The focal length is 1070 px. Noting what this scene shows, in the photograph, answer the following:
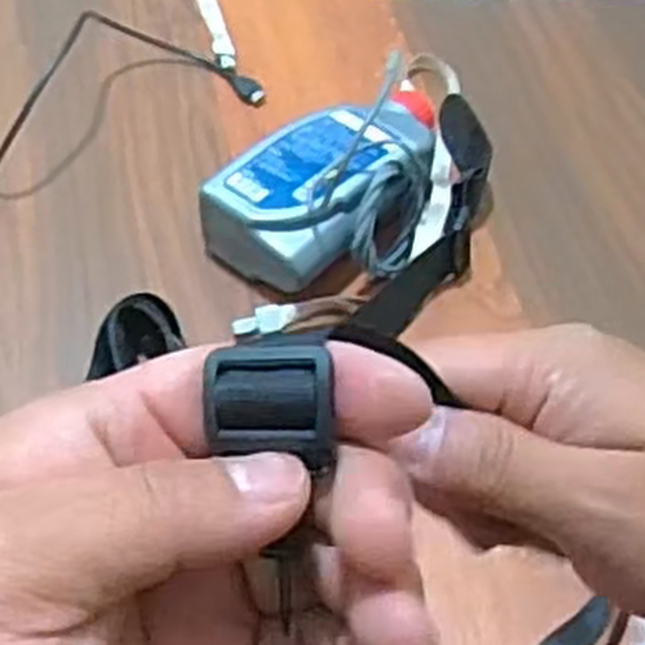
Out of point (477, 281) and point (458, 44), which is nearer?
point (477, 281)

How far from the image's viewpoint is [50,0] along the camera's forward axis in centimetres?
100.8

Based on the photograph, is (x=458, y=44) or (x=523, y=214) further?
(x=458, y=44)

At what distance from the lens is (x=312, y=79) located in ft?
3.126

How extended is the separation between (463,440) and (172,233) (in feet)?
2.005

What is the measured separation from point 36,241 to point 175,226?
11.2 centimetres

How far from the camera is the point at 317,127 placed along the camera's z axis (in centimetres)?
82.9

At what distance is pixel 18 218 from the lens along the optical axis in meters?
0.847

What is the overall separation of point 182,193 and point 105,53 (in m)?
0.183

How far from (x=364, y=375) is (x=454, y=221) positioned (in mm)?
628

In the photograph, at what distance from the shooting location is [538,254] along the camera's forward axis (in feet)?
2.746

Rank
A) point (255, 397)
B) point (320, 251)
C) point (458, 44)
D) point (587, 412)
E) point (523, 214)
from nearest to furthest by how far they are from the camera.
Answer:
point (255, 397) → point (587, 412) → point (320, 251) → point (523, 214) → point (458, 44)

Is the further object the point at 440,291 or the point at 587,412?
the point at 440,291

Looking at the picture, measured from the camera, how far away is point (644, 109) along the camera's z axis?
3.130 ft

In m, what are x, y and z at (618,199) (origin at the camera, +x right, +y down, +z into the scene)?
(0.238, -0.101, 0.875)

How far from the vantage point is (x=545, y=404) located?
262 millimetres

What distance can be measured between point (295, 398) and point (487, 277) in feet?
2.096

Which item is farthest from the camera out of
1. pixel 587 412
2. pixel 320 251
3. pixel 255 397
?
pixel 320 251

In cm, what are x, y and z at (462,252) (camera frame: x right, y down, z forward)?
(10.7, -5.4, 82.8)

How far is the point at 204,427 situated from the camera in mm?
207

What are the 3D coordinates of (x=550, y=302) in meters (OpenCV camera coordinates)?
(0.168, -0.016, 0.804)

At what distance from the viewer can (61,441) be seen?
0.200m

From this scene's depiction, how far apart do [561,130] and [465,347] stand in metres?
0.705
